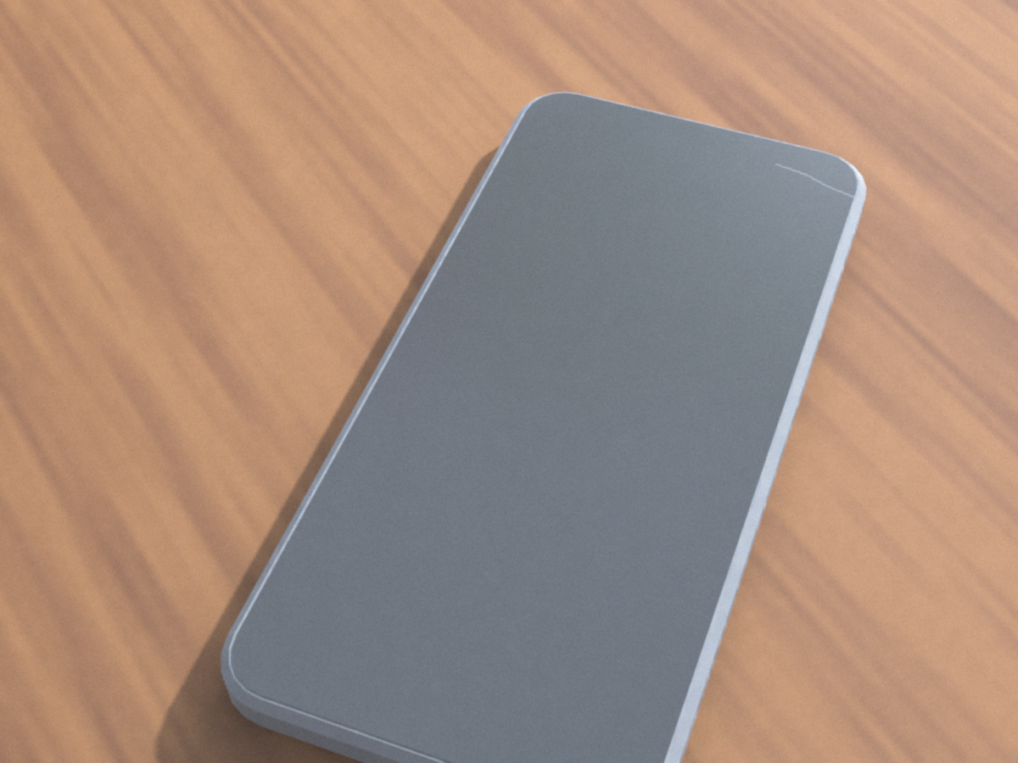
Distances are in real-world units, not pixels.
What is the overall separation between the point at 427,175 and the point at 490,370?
62 mm

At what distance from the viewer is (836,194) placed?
301 mm

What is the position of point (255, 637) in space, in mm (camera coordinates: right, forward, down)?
(-40, 241, 40)

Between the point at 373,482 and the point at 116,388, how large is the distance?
5.8 cm

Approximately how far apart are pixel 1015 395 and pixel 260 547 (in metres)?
0.139

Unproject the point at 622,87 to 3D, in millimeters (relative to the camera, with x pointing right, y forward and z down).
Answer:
(25, 335, -65)

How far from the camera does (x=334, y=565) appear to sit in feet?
0.817

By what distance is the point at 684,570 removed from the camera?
0.248 m

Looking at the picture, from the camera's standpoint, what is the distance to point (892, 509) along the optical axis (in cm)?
26.4

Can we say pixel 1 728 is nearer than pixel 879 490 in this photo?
Yes

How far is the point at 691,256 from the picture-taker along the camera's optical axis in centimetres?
29.1

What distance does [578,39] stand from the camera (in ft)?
1.133

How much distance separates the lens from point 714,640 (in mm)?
241

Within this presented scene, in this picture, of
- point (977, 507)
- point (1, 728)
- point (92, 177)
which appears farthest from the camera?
point (92, 177)

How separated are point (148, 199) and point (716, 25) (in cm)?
13.4

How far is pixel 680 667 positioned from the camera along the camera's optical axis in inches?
9.32

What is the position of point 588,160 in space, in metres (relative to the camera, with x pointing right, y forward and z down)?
(0.016, 0.308, -0.045)

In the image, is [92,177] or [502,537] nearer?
[502,537]

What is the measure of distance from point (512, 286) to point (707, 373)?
4.1 centimetres

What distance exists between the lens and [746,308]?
11.14 inches

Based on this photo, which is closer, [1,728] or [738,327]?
[1,728]

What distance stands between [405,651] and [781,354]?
0.089 metres

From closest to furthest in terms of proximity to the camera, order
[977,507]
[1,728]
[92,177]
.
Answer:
[1,728]
[977,507]
[92,177]
